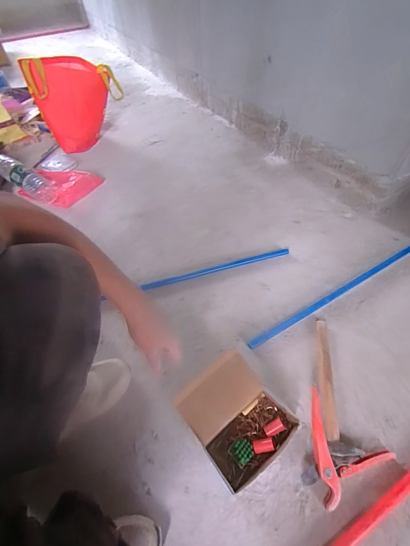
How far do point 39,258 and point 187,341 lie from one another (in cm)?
50.5

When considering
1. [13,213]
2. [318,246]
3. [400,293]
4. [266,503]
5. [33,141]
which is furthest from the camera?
[33,141]

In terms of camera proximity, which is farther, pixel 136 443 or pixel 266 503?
pixel 136 443

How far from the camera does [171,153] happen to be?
1324 millimetres

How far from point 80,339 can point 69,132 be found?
52.69 inches

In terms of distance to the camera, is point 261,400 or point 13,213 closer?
point 13,213

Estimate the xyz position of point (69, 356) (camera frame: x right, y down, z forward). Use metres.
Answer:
(-0.177, 0.110, 0.350)

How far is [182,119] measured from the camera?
1.54 metres

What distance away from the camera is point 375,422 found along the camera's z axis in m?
0.59

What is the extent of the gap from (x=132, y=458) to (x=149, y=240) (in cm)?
65.0

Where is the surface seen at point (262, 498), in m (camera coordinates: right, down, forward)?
(0.115, 0.448, 0.531)

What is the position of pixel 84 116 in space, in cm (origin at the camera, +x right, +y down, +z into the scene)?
(-59.8, -77.9, 132.7)

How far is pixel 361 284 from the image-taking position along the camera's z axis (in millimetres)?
825

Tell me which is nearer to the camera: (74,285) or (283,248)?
(74,285)

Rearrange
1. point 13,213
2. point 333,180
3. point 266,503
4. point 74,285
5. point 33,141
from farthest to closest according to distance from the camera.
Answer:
1. point 33,141
2. point 333,180
3. point 266,503
4. point 13,213
5. point 74,285

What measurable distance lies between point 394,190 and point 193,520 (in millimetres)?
1110

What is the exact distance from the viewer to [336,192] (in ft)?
3.52

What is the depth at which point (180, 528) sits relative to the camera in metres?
0.51

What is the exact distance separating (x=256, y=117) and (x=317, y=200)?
21.92 inches

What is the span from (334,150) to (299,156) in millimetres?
181

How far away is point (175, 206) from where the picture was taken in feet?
3.55

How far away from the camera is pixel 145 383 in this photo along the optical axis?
2.218 ft

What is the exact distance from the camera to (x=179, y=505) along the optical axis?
539 millimetres
